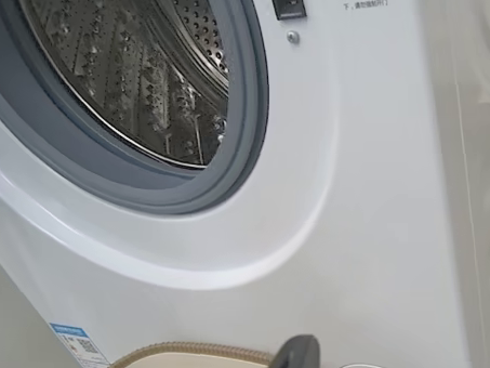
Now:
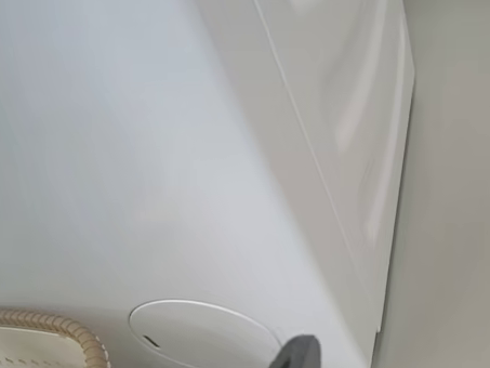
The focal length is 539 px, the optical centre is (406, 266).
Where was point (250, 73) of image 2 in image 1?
[461, 243]
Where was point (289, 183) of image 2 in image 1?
[466, 303]
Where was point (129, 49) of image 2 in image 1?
[410, 227]
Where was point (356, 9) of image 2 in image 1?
out of view
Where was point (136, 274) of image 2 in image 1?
[355, 343]
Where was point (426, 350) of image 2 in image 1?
out of view
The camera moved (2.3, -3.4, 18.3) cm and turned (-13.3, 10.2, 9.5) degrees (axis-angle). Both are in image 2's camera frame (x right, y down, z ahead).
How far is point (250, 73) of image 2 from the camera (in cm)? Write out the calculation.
Match in image 1: (461, 243)
Lens distortion: small
Without the rotation = (461, 243) rotated by (13.3, -10.2, -9.5) degrees = (350, 113)
Shift in x = 350 - 250 = 100 px
Pixels from centre = 350 - 406 = -56 px
Depth = (focal length * move right - pixels from centre * move ahead) / shift = (539 * 2.3 - (-56) * 18.3) / 100 = (1239.7 - (-1024.8)) / 100 = 2264.5 / 100 = 22.6 cm
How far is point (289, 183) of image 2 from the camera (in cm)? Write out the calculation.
Match in image 1: (466, 303)
Lens distortion: small
Without the rotation = (466, 303) rotated by (13.3, -10.2, -9.5) degrees = (365, 175)
Shift in x = 365 - 289 = 76 px
Pixels from centre = 365 - 406 = -41 px
Depth = (focal length * move right - pixels from centre * move ahead) / shift = (539 * 2.3 - (-41) * 18.3) / 76 = (1239.7 - (-750.3)) / 76 = 1990 / 76 = 26.2 cm
